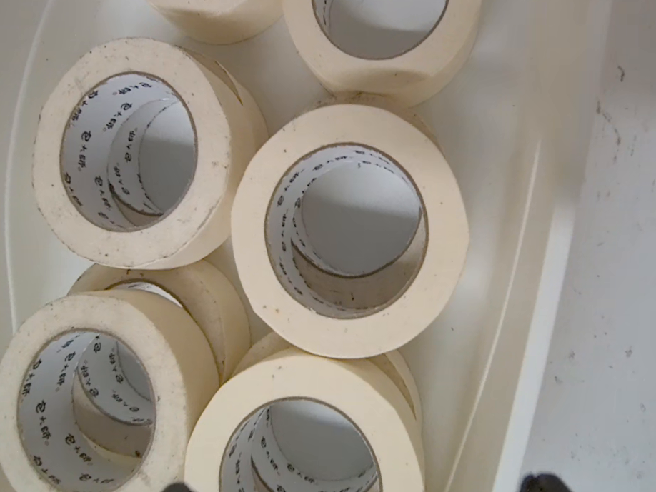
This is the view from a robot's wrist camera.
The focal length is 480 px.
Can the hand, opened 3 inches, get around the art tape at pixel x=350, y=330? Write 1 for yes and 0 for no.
0
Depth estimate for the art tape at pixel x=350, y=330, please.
231 millimetres.
